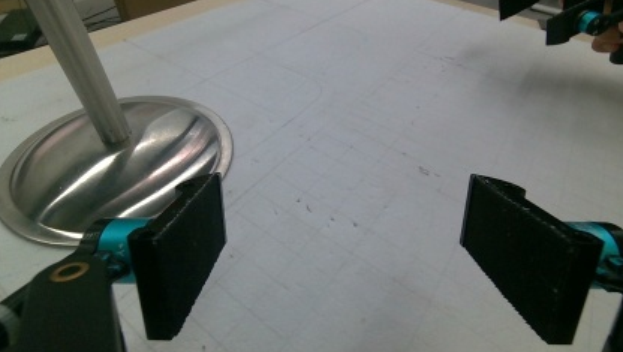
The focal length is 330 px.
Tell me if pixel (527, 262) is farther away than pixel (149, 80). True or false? False
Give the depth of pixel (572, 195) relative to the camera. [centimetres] 22.8 cm
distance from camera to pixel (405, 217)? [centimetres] 20.3 cm
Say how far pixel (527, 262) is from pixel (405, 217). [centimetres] 12.9 cm
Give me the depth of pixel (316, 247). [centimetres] 18.2 cm
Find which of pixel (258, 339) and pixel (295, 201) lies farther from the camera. Pixel (295, 201)
